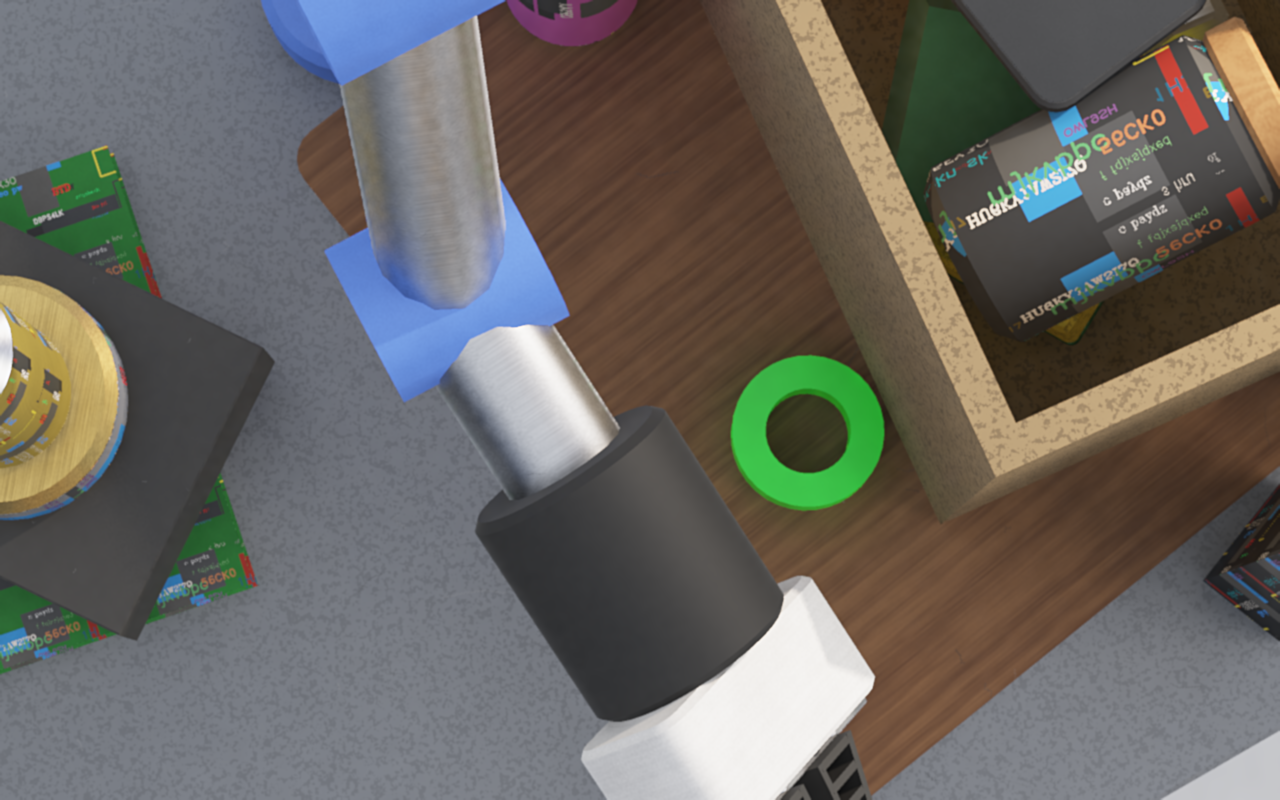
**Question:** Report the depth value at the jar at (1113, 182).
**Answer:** about 1.25 m

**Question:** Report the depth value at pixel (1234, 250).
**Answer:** about 1.43 m

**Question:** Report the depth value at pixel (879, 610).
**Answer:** about 1.42 m

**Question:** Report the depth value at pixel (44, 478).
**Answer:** about 1.33 m

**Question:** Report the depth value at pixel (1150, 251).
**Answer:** about 1.27 m

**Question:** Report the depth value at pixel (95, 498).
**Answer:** about 1.36 m

